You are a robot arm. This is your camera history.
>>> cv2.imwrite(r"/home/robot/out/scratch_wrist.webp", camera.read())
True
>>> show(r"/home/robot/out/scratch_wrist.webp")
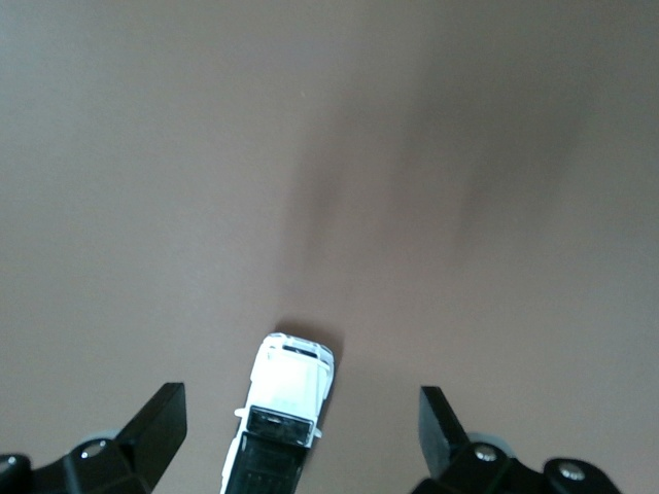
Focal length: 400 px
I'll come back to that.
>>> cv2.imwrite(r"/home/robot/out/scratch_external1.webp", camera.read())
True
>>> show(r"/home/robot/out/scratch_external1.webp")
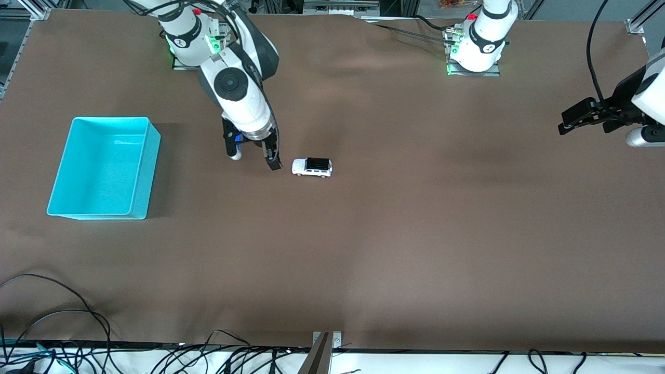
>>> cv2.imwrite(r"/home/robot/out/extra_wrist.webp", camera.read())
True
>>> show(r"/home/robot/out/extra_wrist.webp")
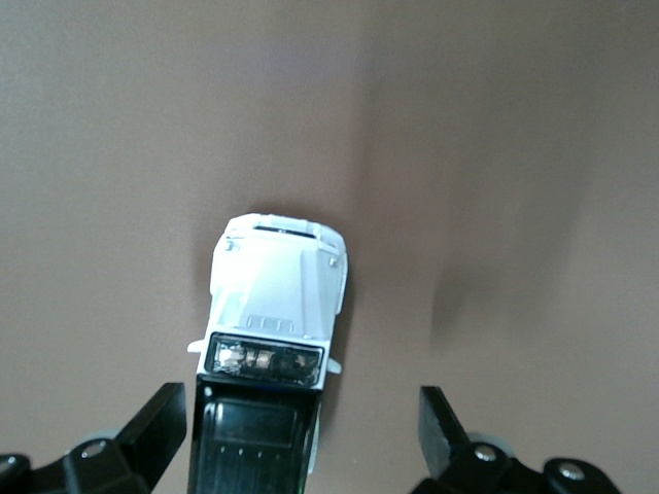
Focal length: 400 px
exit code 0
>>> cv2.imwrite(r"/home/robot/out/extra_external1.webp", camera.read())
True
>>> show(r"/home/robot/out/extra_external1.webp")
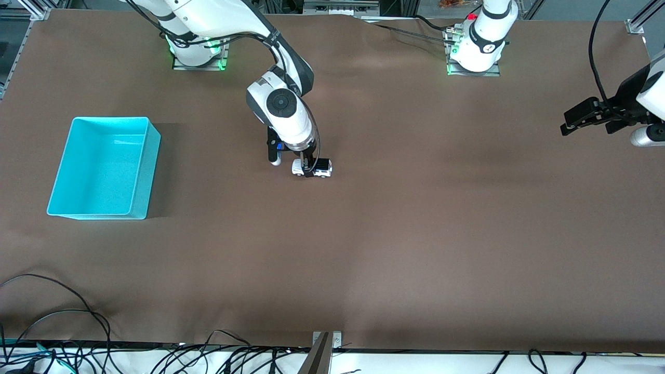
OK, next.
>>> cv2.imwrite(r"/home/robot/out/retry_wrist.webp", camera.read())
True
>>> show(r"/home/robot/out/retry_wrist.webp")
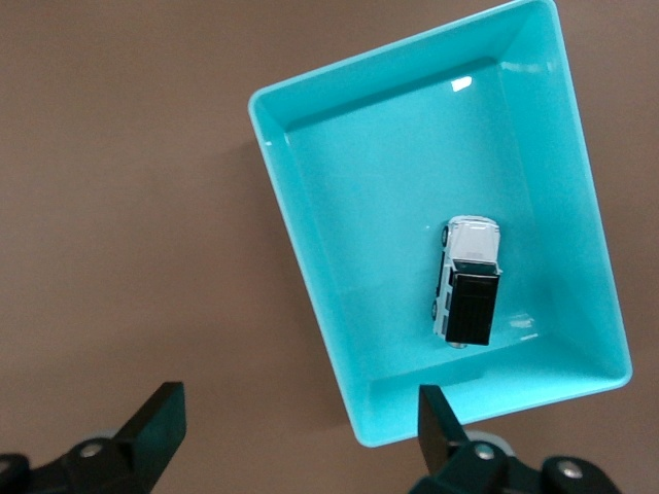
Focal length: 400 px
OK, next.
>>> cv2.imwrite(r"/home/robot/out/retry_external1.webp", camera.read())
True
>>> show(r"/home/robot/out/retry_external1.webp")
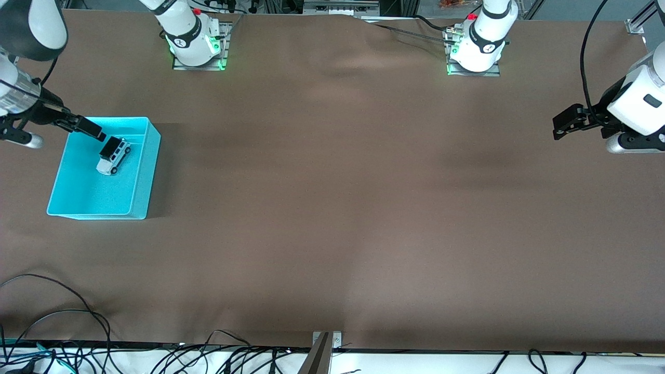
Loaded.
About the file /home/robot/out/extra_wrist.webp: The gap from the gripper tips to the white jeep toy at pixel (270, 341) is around 3 centimetres.
